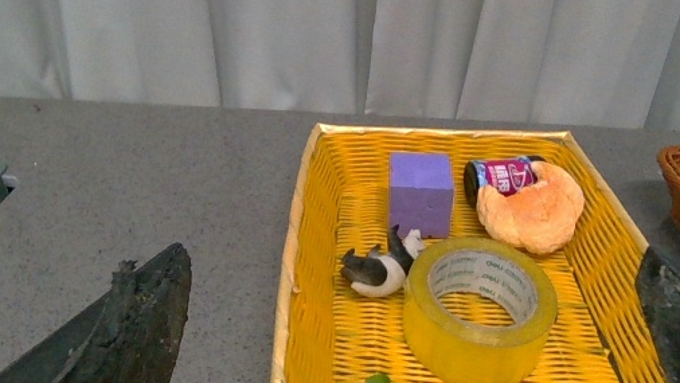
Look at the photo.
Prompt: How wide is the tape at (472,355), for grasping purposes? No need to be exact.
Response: 10 centimetres.

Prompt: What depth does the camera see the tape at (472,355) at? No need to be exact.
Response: 36 centimetres.

